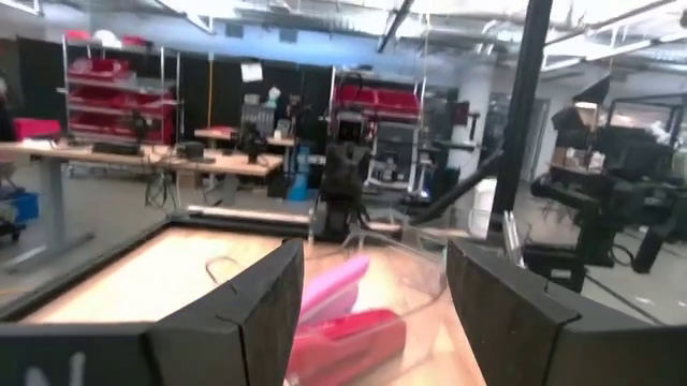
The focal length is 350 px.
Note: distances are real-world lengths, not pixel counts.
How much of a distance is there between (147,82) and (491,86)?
4261 mm

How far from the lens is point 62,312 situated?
1.400 feet

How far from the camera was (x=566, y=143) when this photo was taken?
15.861 feet

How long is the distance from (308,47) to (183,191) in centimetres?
264.2

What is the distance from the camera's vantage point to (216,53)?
4.570 metres

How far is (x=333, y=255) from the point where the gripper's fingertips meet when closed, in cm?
60.2

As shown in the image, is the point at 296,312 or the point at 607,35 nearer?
the point at 296,312

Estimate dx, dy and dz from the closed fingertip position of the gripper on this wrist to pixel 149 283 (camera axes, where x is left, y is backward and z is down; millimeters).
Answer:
(306, -409, 112)

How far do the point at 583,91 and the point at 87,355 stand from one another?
586.1 centimetres

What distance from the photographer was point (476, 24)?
4.339 m

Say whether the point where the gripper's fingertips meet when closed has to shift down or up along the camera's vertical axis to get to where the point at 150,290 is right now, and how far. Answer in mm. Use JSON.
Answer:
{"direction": "down", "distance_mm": 117}

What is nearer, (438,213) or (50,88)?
(438,213)

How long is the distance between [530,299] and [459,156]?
13.933ft

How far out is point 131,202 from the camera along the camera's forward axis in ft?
12.252

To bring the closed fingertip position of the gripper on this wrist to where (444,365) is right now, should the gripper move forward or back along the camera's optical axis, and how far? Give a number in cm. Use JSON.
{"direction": "forward", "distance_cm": 29.6}

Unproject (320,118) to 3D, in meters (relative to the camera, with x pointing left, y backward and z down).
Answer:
(0.357, -4.774, -1.067)

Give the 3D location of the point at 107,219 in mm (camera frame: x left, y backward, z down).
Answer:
(2199, -3176, 213)

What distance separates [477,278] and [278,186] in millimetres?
2317

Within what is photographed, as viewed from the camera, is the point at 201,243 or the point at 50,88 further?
the point at 50,88

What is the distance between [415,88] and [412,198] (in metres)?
1.492

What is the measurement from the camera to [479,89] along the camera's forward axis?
14.385 feet

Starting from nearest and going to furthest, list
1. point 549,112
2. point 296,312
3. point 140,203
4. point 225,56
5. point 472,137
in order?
1. point 296,312
2. point 140,203
3. point 472,137
4. point 225,56
5. point 549,112

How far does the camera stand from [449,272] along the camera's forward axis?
10.5cm

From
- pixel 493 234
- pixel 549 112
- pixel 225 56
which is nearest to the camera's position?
pixel 493 234

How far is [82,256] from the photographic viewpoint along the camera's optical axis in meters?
2.405

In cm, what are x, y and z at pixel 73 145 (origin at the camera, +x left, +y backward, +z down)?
(171.3, -215.9, -32.0)

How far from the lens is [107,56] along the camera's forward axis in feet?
13.907
